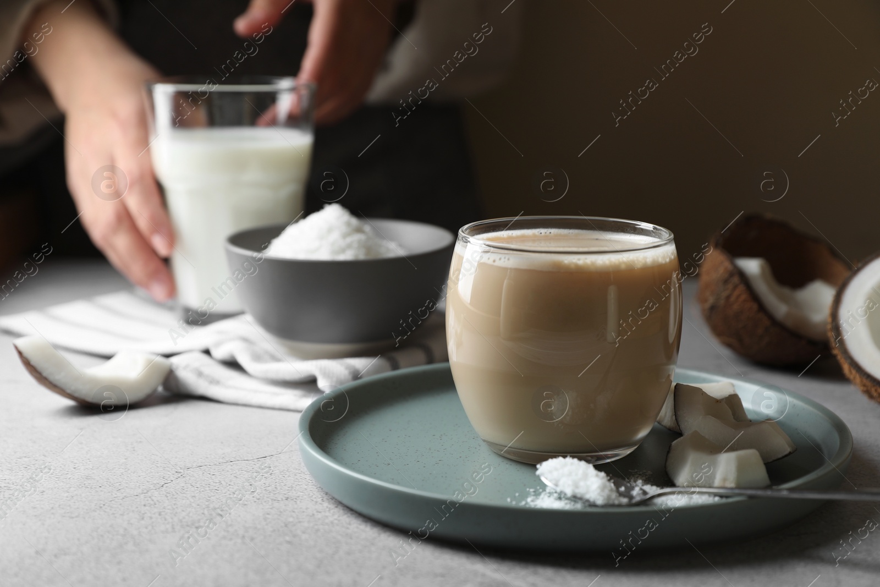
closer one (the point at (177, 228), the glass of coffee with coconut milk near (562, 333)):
The glass of coffee with coconut milk near (562, 333).
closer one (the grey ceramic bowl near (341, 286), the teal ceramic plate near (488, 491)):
The teal ceramic plate.
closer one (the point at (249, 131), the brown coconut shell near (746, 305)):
The brown coconut shell near (746, 305).
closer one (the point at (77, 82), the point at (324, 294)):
The point at (324, 294).
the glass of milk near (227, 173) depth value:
69 centimetres.
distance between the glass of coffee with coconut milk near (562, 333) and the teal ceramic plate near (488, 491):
7 centimetres.
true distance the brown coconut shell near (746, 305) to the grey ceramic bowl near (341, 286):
20 centimetres.
